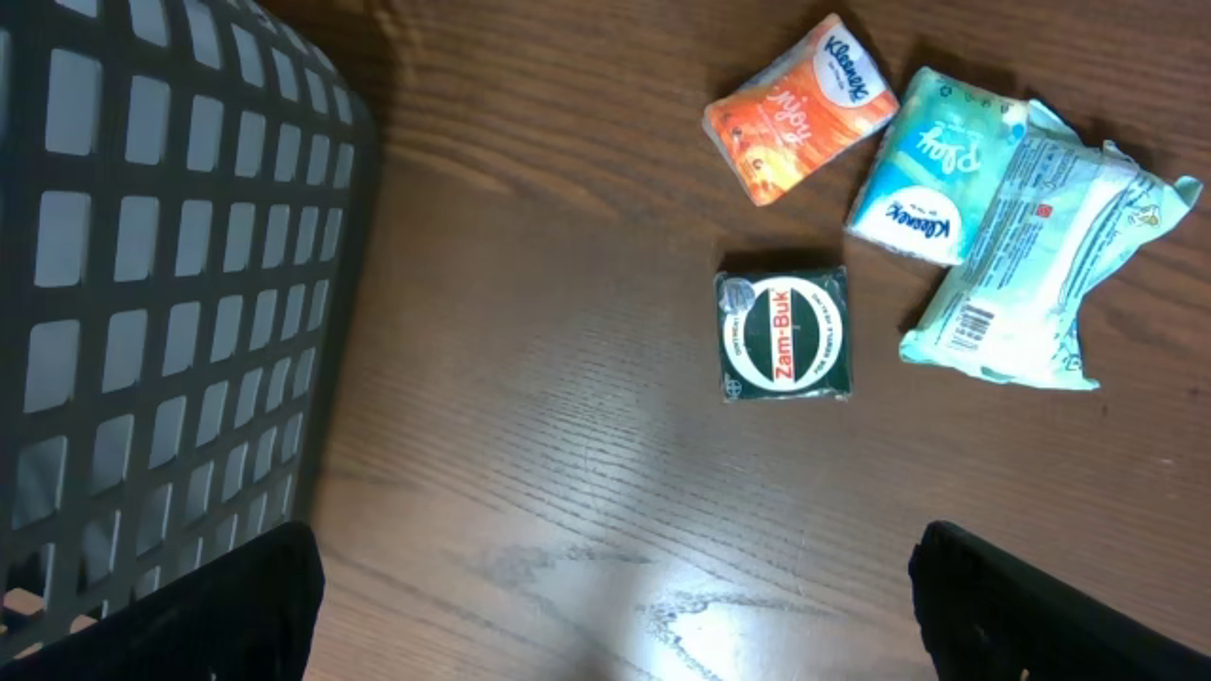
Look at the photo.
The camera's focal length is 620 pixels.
> If you edit the photo so the white-green wipes pack at x=1083, y=207 and the orange Kleenex pack at x=818, y=103 trade places, would the white-green wipes pack at x=1083, y=207 then be on the right or left of the orange Kleenex pack at x=818, y=103?
left
> From the camera's own point of view, is the white-green wipes pack at x=1083, y=207 toward its left or right?
right
> If this photo were cropped to just its left half, would most of the orange Kleenex pack at x=818, y=103 survive the crop?
no
